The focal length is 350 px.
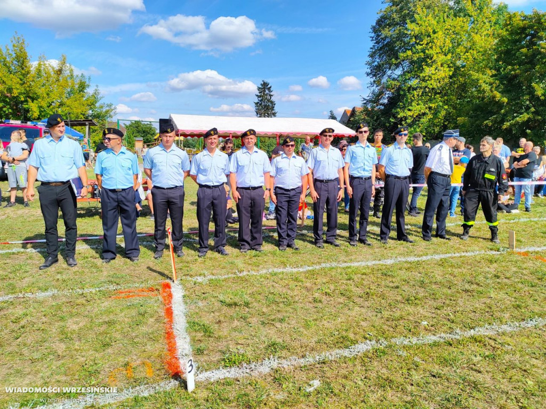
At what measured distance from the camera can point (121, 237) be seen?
23.9 ft

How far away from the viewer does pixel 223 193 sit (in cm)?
609

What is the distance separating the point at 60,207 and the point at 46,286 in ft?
4.48

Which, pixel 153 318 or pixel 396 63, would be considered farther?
pixel 396 63

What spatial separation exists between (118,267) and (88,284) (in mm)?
707

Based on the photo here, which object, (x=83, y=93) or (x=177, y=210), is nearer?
(x=177, y=210)

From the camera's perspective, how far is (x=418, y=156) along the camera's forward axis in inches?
382

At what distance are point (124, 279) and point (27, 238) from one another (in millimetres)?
3657

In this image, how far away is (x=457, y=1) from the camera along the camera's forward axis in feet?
113

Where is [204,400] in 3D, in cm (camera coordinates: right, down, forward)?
(-51, 147, 260)

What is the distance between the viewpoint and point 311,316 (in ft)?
12.7

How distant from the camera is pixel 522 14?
19.6 metres

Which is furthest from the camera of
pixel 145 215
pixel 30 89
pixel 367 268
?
pixel 30 89

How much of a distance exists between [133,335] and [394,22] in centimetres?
4064

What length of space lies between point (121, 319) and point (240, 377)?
1.68m

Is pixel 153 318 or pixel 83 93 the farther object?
pixel 83 93

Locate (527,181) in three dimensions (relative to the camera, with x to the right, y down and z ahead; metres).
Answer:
(7.28, -0.66, 9.92)

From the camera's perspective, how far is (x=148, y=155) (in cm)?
575

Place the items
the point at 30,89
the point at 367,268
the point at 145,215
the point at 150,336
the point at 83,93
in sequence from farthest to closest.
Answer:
the point at 83,93 > the point at 30,89 > the point at 145,215 > the point at 367,268 > the point at 150,336

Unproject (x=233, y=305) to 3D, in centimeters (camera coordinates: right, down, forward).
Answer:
(-47, 120, 412)

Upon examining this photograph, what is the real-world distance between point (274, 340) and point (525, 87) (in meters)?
23.4

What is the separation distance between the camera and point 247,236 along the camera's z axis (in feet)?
20.9

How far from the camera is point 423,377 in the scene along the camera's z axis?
2838mm
